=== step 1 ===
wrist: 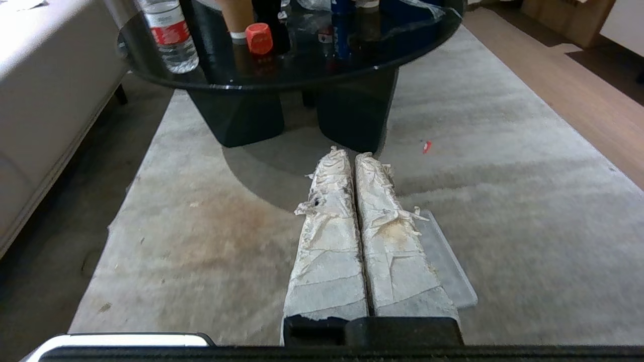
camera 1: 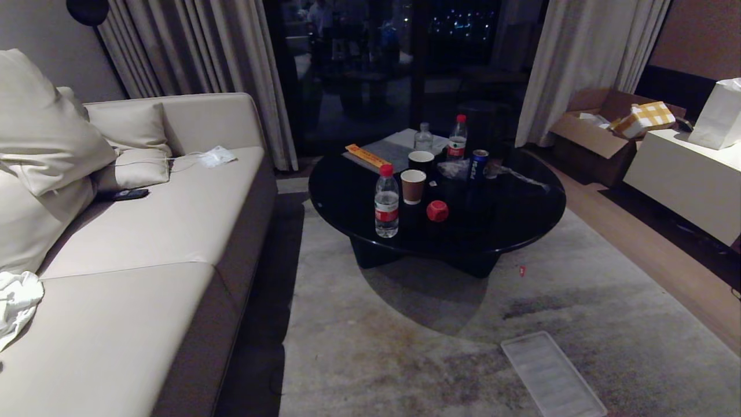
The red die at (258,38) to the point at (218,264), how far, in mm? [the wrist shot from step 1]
564 mm
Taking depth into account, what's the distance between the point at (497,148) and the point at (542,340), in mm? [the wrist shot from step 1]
628 mm
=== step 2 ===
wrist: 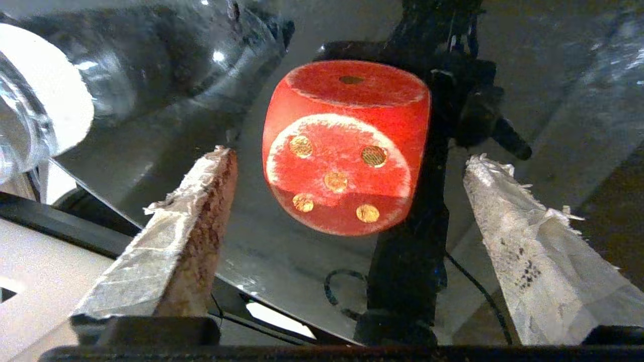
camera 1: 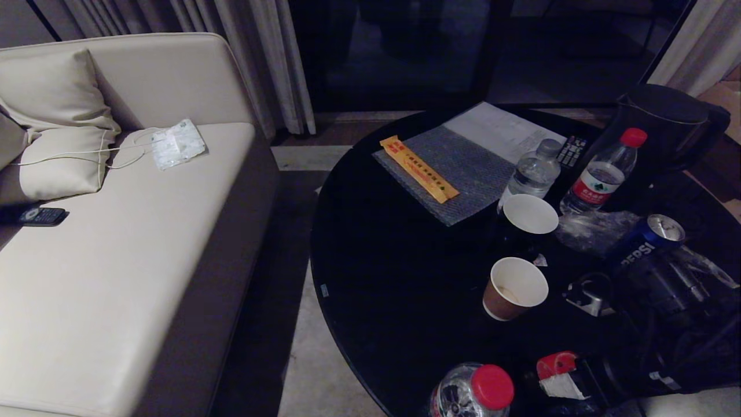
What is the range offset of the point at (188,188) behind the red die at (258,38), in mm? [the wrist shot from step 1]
378 mm
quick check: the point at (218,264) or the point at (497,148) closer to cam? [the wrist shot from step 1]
The point at (218,264)
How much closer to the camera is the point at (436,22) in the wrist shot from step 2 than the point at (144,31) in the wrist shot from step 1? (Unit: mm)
743 mm
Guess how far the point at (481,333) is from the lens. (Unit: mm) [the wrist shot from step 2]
199 mm
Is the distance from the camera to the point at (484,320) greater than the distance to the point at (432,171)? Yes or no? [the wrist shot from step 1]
No
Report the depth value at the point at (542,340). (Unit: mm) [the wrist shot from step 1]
646 mm
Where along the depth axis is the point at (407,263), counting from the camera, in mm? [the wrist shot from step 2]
187 mm
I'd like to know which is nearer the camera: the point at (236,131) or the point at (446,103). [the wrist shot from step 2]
The point at (446,103)
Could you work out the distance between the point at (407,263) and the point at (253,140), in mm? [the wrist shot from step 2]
111 mm
